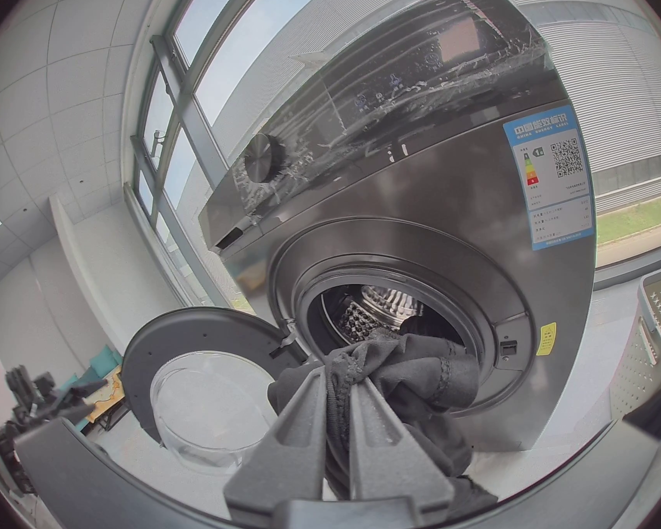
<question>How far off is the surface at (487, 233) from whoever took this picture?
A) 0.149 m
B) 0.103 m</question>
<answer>A) 0.149 m</answer>
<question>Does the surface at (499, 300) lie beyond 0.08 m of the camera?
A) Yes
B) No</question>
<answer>A) Yes</answer>
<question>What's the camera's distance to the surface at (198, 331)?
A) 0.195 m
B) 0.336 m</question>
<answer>B) 0.336 m</answer>
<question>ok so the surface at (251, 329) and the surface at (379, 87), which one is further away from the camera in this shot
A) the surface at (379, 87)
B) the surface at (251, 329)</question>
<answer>B) the surface at (251, 329)</answer>
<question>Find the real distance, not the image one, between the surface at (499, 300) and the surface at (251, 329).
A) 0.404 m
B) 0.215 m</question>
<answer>A) 0.404 m</answer>
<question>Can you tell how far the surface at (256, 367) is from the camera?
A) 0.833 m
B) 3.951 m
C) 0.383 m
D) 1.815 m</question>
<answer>C) 0.383 m</answer>
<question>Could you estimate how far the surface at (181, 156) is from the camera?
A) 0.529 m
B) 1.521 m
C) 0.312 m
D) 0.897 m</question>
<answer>B) 1.521 m</answer>
